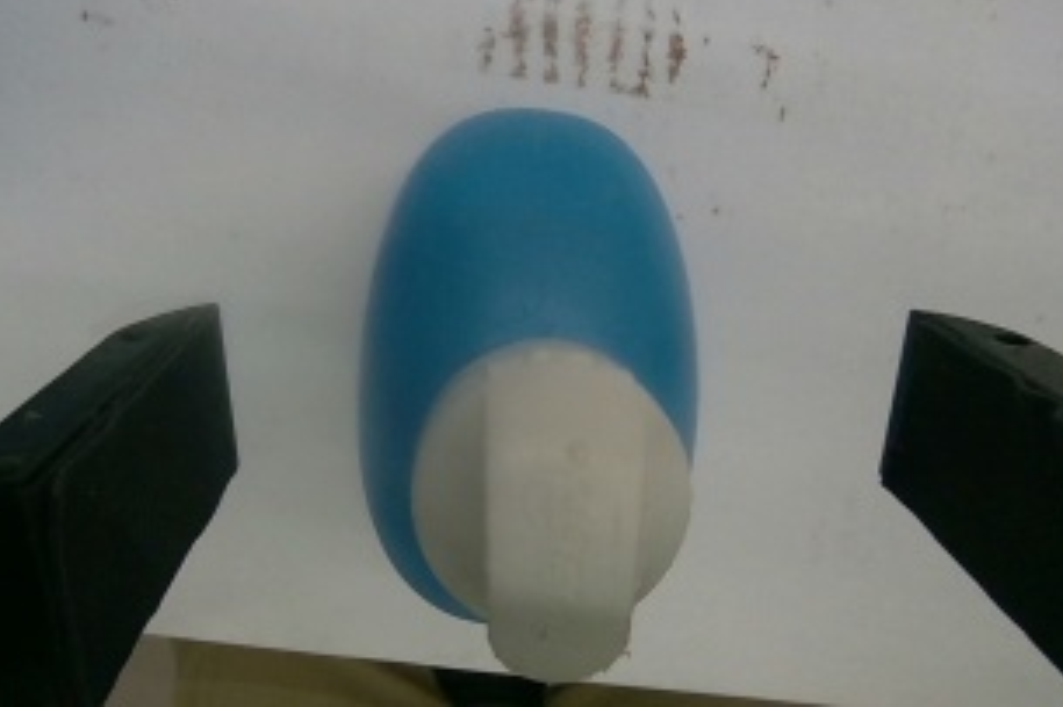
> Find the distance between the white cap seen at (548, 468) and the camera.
8 cm
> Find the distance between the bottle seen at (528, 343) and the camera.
10 cm
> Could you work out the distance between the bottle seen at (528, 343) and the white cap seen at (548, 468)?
2 cm
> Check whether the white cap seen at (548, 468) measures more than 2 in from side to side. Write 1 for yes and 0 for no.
0
